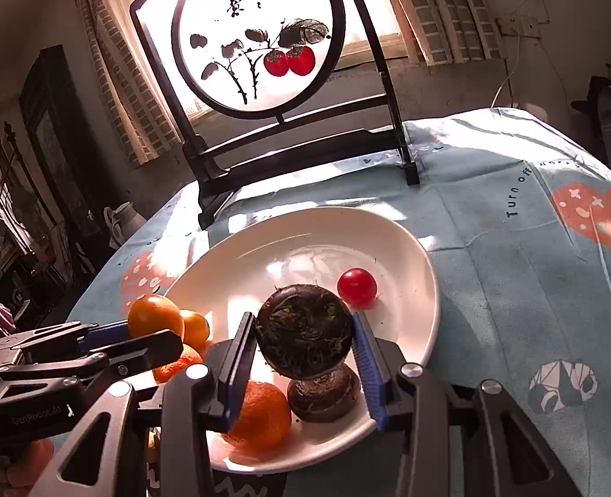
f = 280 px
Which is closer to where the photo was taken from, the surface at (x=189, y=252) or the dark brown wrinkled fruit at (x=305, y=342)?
dark brown wrinkled fruit at (x=305, y=342)
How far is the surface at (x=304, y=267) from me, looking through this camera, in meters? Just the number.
0.265
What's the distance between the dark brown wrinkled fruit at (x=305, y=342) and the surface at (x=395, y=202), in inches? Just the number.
10.0
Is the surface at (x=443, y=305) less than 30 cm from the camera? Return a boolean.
True
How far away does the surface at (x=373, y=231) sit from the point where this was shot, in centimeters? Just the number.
24.4
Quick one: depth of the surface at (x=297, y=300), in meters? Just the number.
0.113
